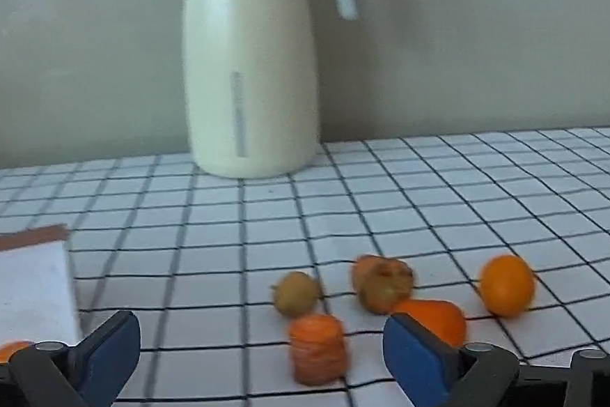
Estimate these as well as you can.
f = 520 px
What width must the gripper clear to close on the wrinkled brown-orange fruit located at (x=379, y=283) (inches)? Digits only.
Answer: 1.4
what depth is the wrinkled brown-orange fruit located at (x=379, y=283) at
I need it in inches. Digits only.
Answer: 10.8
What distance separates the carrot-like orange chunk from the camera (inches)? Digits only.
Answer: 9.2
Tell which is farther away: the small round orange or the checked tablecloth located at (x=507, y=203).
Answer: checked tablecloth
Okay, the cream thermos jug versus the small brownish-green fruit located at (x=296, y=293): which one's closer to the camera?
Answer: small brownish-green fruit
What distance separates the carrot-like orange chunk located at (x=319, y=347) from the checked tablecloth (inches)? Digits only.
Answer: 10.5
